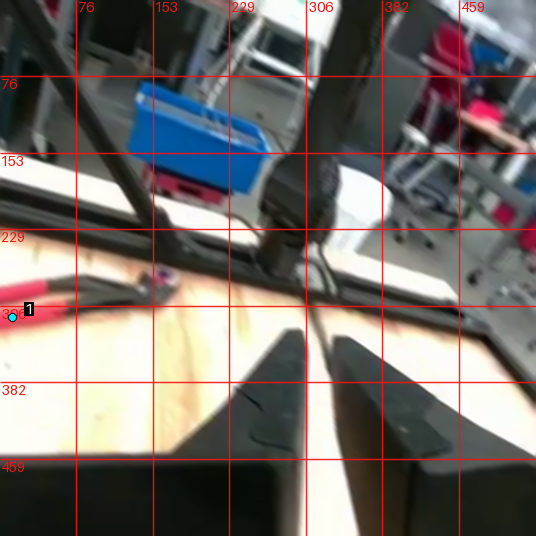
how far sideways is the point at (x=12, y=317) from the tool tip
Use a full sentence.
Taken left-right from the claw, the point at (x=12, y=317) is located 22.1 centimeters to the left.

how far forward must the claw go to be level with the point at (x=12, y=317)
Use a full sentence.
Along where the gripper points, the separation between its tips and the point at (x=12, y=317) is 24.9 centimeters.

